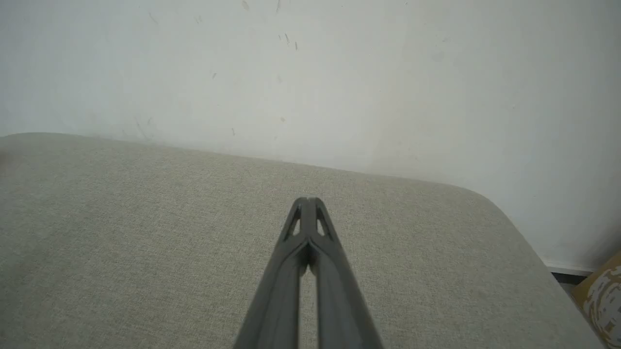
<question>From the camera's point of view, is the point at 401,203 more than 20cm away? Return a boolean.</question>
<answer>True</answer>
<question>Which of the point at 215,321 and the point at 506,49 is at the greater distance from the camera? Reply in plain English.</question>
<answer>The point at 506,49 is farther.</answer>
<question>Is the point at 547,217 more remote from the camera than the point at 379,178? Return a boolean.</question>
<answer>True</answer>
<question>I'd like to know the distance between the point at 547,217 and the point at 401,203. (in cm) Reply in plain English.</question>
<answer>I'd say 52.1cm.</answer>
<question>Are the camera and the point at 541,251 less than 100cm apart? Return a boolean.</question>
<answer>True</answer>
